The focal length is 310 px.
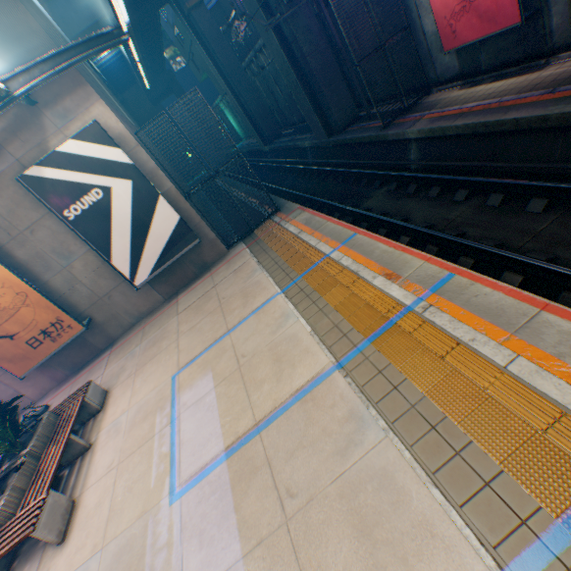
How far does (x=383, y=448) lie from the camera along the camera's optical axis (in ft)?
11.9

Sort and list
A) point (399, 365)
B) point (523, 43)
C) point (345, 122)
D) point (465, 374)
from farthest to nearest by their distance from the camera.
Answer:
point (345, 122)
point (523, 43)
point (399, 365)
point (465, 374)

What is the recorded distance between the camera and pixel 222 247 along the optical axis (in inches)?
468

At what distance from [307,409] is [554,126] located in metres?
8.02

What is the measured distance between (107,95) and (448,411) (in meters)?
16.4

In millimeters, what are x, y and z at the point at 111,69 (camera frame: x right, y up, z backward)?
(-20503, 25552, -36881)

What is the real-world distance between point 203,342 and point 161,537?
13.2 feet

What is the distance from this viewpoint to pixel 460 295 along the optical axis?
15.0ft

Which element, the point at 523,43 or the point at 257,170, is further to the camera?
the point at 257,170

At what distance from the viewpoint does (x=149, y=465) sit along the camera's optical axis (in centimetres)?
570

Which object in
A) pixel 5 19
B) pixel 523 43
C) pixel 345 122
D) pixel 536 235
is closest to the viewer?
pixel 536 235

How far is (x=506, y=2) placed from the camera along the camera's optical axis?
777 centimetres

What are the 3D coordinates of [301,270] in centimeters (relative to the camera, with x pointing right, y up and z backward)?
(41, 39, -780)

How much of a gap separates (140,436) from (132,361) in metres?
3.53

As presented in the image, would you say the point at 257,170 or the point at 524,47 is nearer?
the point at 524,47

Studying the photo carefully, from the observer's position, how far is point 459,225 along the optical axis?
25.0ft

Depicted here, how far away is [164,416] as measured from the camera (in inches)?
258

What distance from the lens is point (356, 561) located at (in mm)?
3018

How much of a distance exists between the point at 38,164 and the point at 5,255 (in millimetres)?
3340

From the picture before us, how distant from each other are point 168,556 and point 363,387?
337 cm

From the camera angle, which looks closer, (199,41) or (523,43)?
(523,43)

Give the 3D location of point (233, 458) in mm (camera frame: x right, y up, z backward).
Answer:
(-777, -2576, -4745)

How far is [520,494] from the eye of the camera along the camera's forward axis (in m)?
2.72
